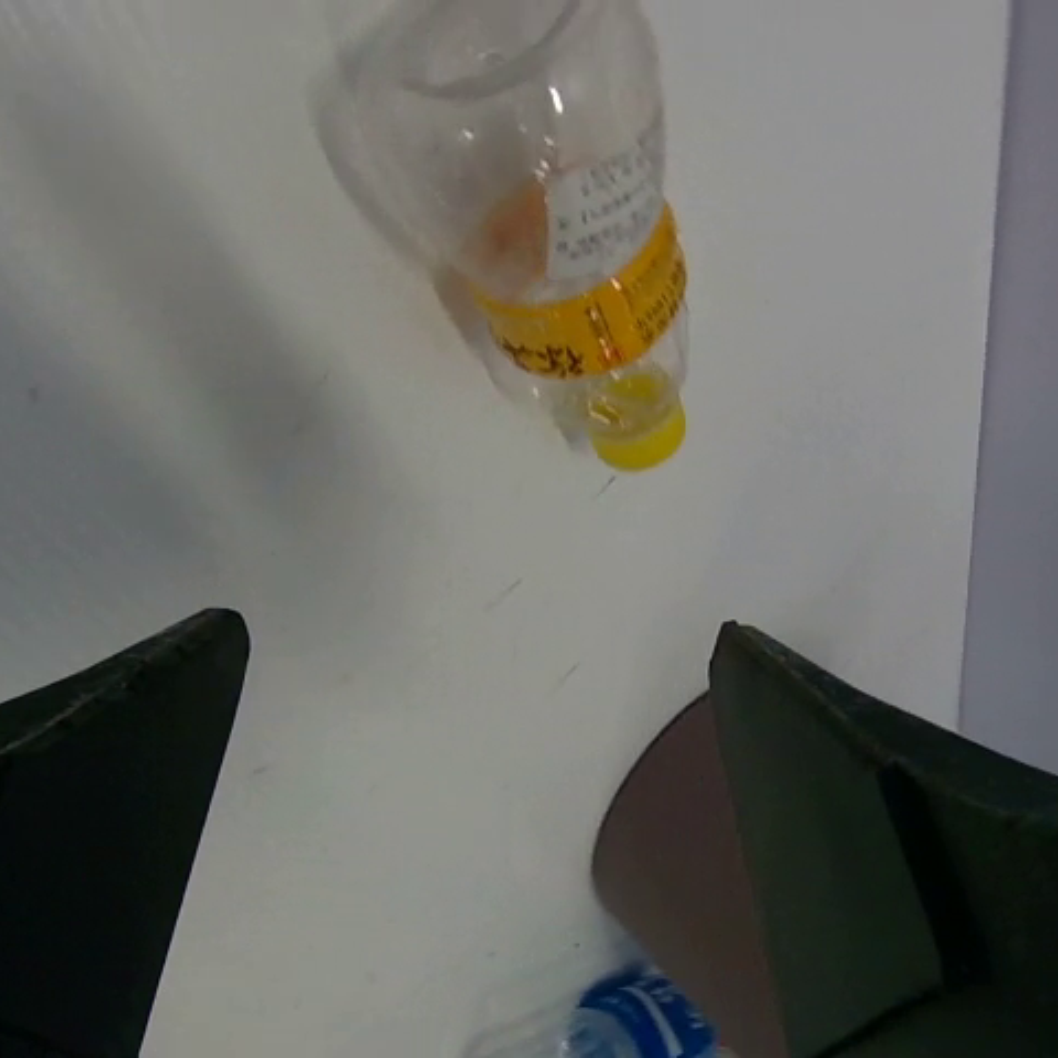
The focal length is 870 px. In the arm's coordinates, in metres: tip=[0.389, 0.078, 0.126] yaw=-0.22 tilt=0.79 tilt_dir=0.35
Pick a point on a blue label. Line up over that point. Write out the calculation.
Blue label: at (664, 1023)
Spot straight below the gripper: (221, 451)
Error right in the picture ~ 0.189 m
Error up in the picture ~ -0.393 m
Picture right, in the arm's axes = (cos(yaw), sin(yaw)) = (cos(-0.22), sin(-0.22)) = (0.976, -0.218)
Picture up, in the arm's axes = (-sin(yaw), cos(yaw)) = (0.218, 0.976)
Move = error right * picture right + error up * picture up = 0.189 * (0.976, -0.218) + (-0.393) * (0.218, 0.976) = (0.099, -0.425) m
Goal = tip + move = (0.389, 0.078) + (0.099, -0.425) = (0.488, -0.347) m
Length of the move = sqrt(0.099**2 + (-0.425)**2) = 0.436 m
Lined up before moving (within 0.02 m)? 0.436 >= 0.02, so no
